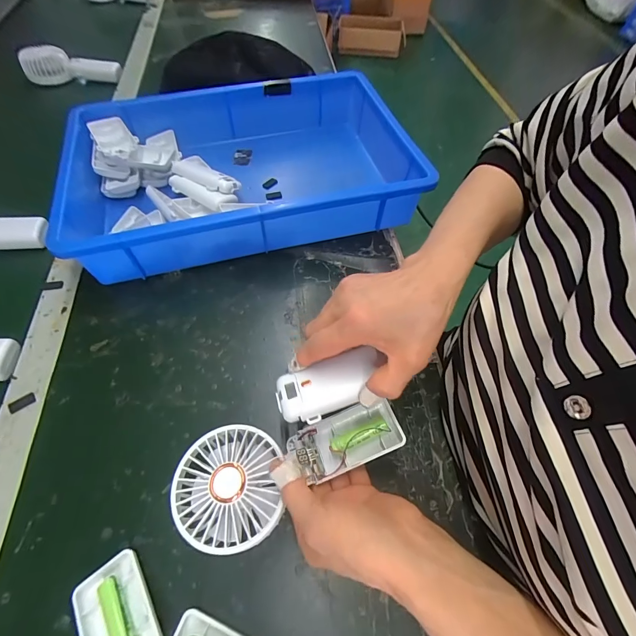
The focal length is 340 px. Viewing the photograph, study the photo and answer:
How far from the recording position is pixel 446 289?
9.35 inches

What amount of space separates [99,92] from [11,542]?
88.4cm

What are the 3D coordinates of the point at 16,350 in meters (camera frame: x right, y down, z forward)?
(-0.327, 0.036, 0.370)

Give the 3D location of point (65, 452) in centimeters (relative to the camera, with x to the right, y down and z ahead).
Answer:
(-22.5, 12.0, 30.3)

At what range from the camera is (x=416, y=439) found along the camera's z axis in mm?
316

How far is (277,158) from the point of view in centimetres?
56.0

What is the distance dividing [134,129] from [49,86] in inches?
17.85

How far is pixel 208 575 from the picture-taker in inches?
10.38

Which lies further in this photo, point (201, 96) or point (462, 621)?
point (201, 96)

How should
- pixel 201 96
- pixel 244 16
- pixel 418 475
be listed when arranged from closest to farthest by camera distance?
1. pixel 418 475
2. pixel 201 96
3. pixel 244 16

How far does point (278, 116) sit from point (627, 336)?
553 mm

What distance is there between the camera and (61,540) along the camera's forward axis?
0.886 ft

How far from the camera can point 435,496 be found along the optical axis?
291 mm

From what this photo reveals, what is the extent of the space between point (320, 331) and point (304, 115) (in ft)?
1.467

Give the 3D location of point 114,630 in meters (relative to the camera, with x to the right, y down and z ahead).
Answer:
(-0.137, 0.210, 0.229)

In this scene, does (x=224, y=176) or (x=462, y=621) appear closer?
(x=462, y=621)

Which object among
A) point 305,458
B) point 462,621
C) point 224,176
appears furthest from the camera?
point 224,176

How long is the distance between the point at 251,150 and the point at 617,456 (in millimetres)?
575

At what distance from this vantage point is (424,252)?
267mm

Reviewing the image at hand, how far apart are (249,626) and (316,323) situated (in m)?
0.226

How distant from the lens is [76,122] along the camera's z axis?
462mm

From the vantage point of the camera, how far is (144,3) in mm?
1075

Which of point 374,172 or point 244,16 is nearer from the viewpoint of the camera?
point 374,172
